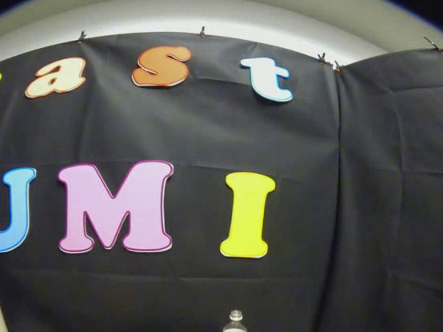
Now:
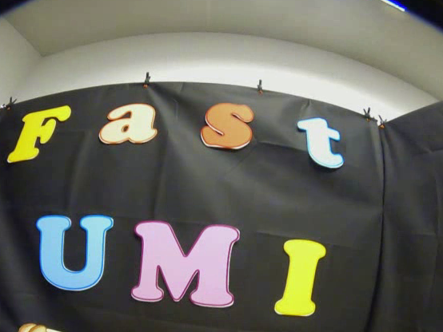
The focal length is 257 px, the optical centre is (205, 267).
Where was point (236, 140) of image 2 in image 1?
[170, 77]
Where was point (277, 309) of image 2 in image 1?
[223, 250]
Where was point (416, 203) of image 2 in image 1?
[377, 139]
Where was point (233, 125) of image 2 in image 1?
[168, 65]
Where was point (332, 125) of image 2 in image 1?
[280, 64]
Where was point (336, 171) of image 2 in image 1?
[284, 105]
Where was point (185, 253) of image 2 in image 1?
[113, 194]
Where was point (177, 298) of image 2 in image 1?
[108, 245]
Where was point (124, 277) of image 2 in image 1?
[51, 229]
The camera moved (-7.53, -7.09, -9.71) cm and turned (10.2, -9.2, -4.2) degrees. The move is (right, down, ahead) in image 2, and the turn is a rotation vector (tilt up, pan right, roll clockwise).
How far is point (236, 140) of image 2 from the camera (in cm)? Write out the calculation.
In image 1: (170, 77)
Lens distortion: too large to triangulate
Estimated depth ≈ 85.9 cm
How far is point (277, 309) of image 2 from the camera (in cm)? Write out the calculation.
In image 1: (223, 250)
Lens distortion: too large to triangulate
Estimated depth ≈ 85.5 cm
